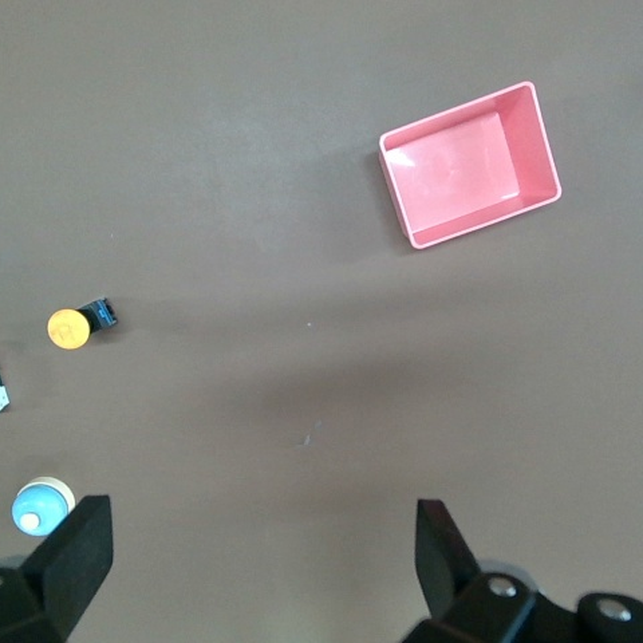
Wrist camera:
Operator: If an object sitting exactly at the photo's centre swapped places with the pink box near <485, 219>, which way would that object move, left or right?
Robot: right
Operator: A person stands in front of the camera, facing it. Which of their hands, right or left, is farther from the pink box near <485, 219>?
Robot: right
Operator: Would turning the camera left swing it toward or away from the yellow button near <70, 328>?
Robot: toward
